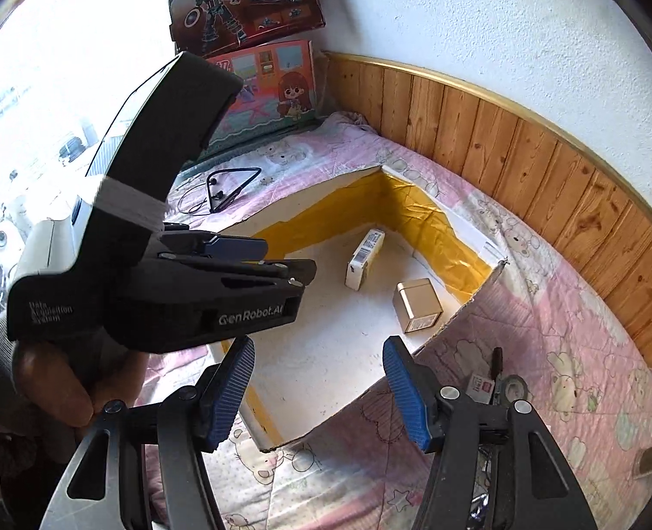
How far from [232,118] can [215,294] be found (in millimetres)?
744

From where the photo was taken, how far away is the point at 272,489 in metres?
0.206

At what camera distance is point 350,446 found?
0.240 metres

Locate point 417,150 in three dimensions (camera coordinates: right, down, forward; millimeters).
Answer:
(239, -299, 621)

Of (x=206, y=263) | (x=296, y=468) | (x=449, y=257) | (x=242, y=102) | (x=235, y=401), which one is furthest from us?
(x=242, y=102)

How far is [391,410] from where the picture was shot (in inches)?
10.43

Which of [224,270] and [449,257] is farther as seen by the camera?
[449,257]

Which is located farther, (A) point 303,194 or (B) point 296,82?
(B) point 296,82

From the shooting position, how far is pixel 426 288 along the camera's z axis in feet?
1.025

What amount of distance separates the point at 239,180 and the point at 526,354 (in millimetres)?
642

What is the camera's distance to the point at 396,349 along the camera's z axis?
0.106m

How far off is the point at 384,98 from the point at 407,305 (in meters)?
0.583

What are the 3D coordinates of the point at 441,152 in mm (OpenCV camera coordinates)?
(281, -273, 565)

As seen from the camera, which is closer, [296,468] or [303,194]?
[296,468]

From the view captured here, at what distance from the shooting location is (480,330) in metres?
0.320

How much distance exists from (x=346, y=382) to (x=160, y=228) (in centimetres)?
27.4

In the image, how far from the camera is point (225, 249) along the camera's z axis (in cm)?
17.9

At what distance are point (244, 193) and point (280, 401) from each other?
1.365 ft

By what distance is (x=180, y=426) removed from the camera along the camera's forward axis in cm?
5.8

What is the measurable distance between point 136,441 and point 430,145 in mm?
707

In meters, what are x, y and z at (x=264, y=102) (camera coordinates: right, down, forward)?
(-0.177, -0.481, 0.665)

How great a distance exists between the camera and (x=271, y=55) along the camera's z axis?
570mm

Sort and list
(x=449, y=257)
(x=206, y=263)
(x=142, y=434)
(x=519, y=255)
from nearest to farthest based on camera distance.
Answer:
(x=142, y=434), (x=206, y=263), (x=449, y=257), (x=519, y=255)
